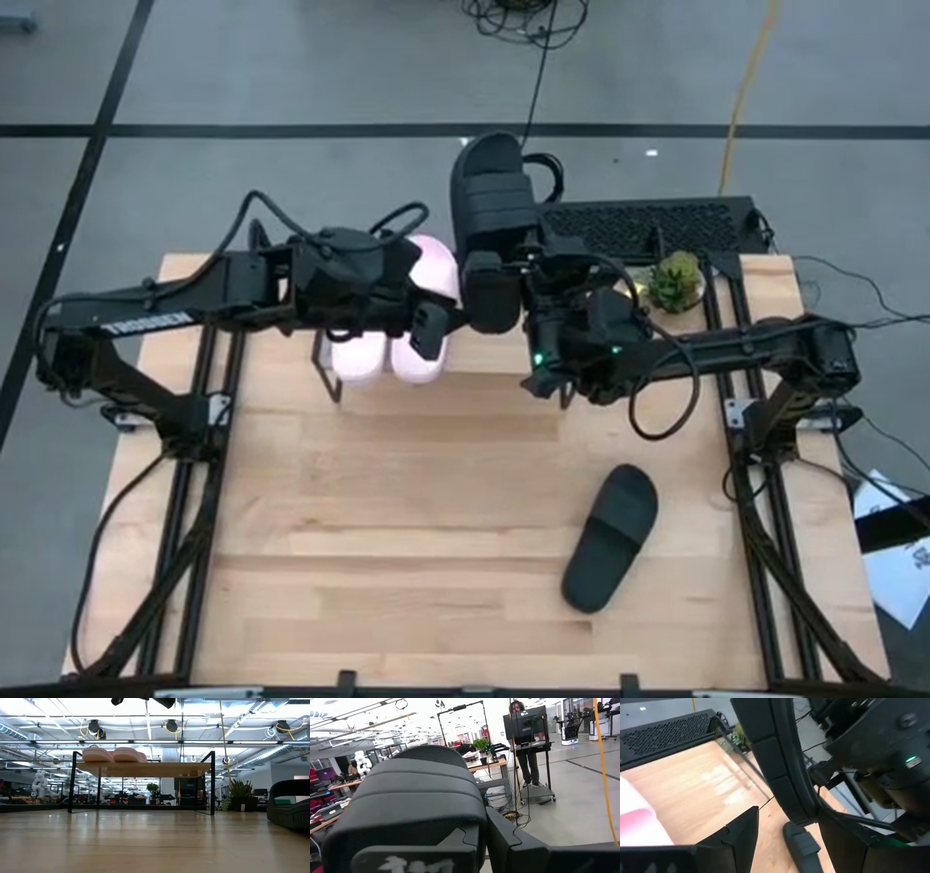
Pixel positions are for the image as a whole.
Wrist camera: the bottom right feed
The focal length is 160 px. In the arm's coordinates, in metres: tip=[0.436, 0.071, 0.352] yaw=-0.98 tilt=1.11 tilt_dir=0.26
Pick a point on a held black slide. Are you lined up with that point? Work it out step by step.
Held black slide: at (775, 761)
Where the gripper would land if lowered straight down: (790, 814)
Gap right in the picture ~ -0.027 m
Gap up in the picture ~ 0.017 m
Picture right, in the arm's axes = (cos(yaw), sin(yaw)) = (cos(-0.98), sin(-0.98)) = (0.557, -0.830)
Picture up, in the arm's axes = (-sin(yaw), cos(yaw)) = (0.830, 0.557)
Move = gap right * picture right + gap up * picture up = -0.027 * (0.557, -0.830) + 0.017 * (0.830, 0.557) = (-0.001, 0.032) m
Target = tip + move = (0.436, 0.071) + (-0.001, 0.032) = (0.435, 0.103) m
Distance to move = sqrt((-0.001)**2 + 0.032**2) = 0.032 m
Lined up (within 0.02 m)? 0.032 >= 0.02, so no
